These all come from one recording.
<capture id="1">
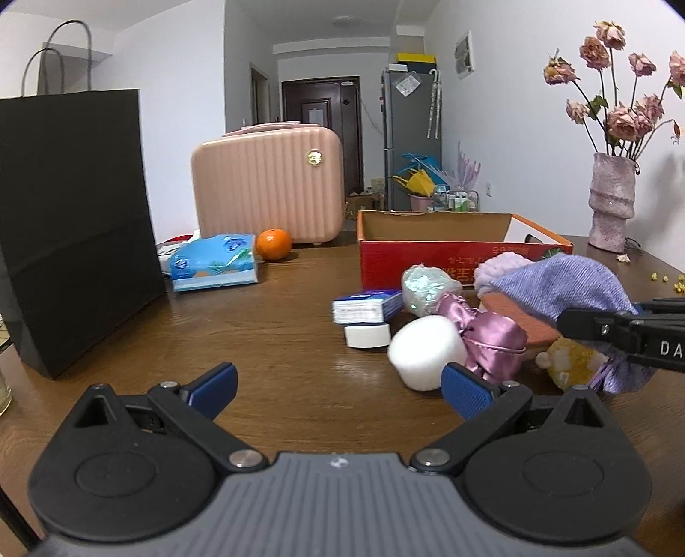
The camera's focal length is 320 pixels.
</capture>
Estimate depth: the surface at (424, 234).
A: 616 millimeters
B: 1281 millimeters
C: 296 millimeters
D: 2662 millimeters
A
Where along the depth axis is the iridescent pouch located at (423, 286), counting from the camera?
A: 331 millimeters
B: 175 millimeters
A
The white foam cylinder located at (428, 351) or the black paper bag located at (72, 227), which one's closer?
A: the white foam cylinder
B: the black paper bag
A
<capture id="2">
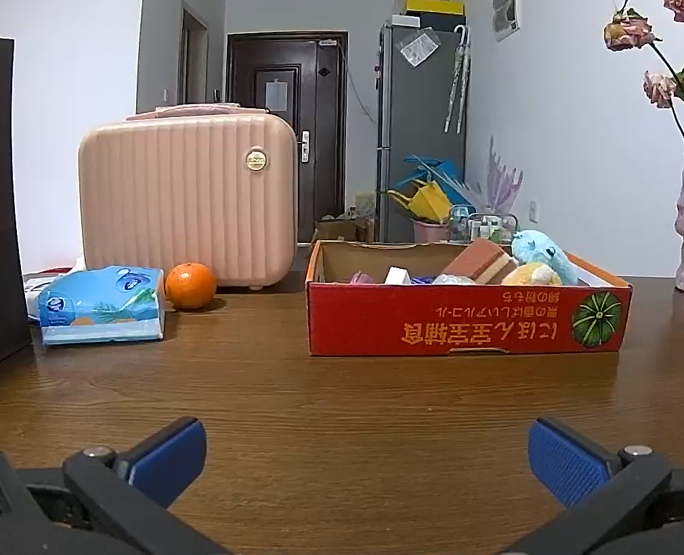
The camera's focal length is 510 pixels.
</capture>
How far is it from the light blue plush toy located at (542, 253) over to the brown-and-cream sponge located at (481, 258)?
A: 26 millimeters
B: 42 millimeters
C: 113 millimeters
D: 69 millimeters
D
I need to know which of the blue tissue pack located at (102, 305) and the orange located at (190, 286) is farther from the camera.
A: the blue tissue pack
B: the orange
B
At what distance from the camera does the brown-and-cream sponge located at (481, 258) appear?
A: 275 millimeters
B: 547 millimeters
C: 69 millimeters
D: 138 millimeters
B
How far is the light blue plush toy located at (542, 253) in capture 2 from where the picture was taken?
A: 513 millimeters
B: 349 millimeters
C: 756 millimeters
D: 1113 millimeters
A
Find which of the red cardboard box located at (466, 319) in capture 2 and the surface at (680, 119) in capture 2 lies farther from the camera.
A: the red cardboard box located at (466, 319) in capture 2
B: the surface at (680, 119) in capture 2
B
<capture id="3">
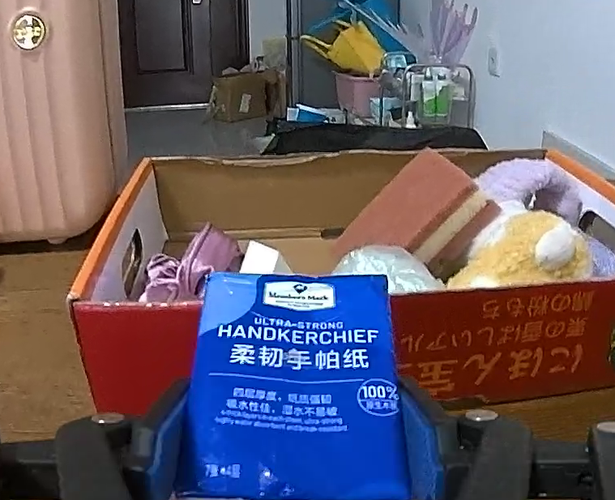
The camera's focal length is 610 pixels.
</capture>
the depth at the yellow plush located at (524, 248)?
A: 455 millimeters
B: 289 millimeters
B
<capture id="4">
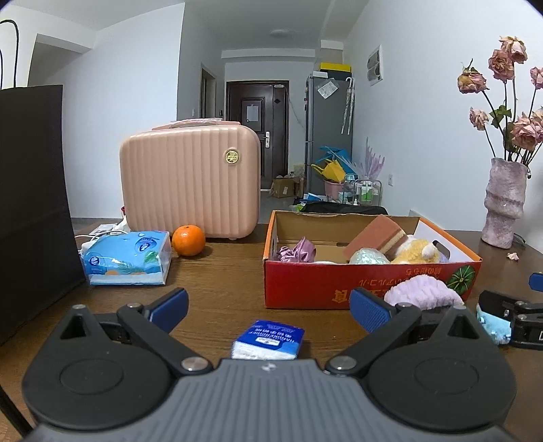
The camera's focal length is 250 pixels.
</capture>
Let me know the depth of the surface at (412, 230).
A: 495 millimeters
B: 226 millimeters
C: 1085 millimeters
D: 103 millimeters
A
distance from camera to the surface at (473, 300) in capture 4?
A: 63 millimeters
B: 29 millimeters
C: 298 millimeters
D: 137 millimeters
C
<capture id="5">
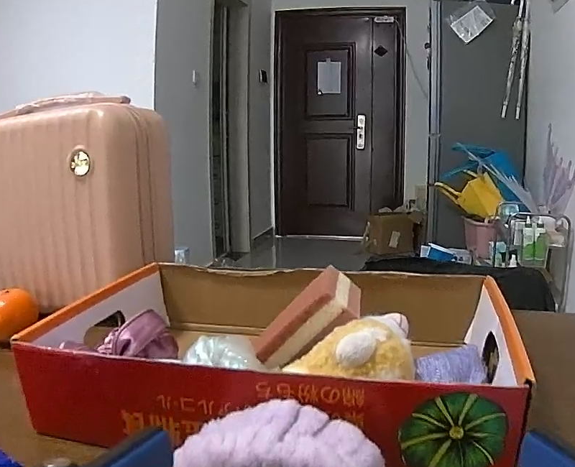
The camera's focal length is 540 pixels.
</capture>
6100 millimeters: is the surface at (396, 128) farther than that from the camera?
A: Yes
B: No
B
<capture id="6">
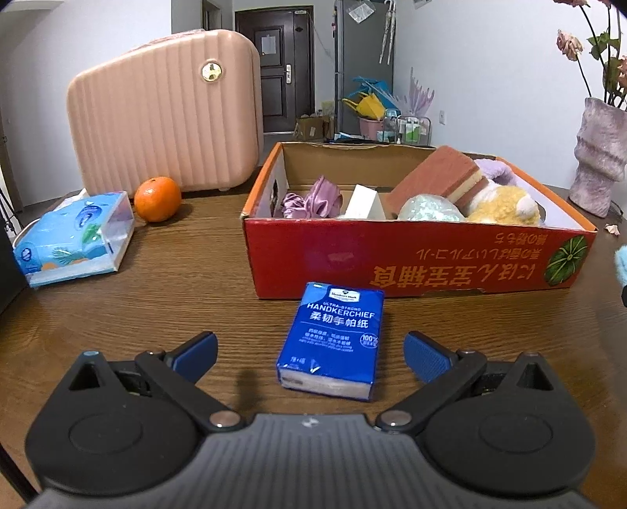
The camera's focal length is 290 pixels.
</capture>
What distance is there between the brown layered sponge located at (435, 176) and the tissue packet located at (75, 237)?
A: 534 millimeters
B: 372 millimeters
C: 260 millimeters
B
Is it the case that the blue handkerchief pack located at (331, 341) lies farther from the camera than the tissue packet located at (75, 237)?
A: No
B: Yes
A
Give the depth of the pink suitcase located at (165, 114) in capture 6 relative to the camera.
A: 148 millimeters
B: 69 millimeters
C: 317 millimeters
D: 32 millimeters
C
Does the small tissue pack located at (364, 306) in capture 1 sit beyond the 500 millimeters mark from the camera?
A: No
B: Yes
A
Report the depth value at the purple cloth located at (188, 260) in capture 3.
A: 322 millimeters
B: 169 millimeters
A
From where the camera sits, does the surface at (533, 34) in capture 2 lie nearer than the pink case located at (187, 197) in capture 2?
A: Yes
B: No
B
